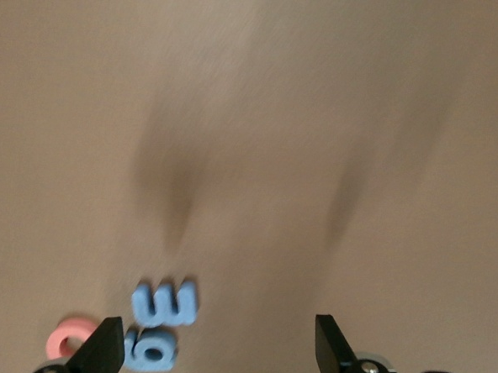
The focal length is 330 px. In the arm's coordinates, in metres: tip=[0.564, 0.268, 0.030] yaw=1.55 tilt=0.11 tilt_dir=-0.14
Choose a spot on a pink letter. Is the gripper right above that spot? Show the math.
Pink letter: at (69, 333)
Going straight down, the gripper lands at: (223, 288)
Error right in the image ≈ -0.093 m
Error up in the image ≈ -0.024 m
Image right, in the arm's axes = (cos(yaw), sin(yaw)) = (cos(1.55), sin(1.55)) = (0.021, 1.000)
Image up, in the arm's axes = (-sin(yaw), cos(yaw)) = (-1.000, 0.021)
Move = error right × image right + error up × image up = -0.093 × (0.021, 1.000) + (-0.024) × (-1.000, 0.021) = (0.022, -0.094) m
Goal = tip + move = (0.564, 0.268) + (0.022, -0.094) = (0.586, 0.174) m
Length of the move = √(0.022² + (-0.094)²) = 0.097 m
Lined up (within 0.02 m)? 0.097 ≥ 0.02, so no
